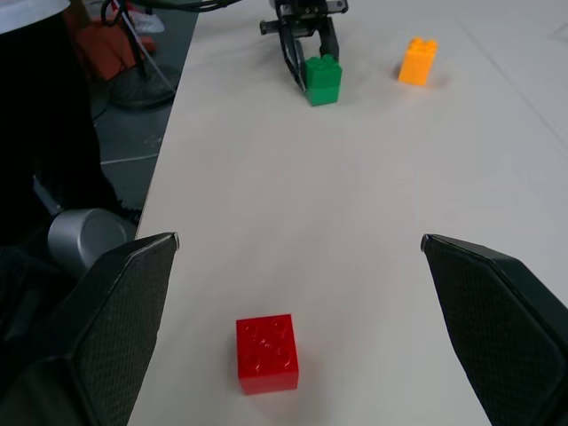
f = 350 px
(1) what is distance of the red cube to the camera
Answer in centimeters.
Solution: 16.8 cm.
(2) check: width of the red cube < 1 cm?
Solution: No.
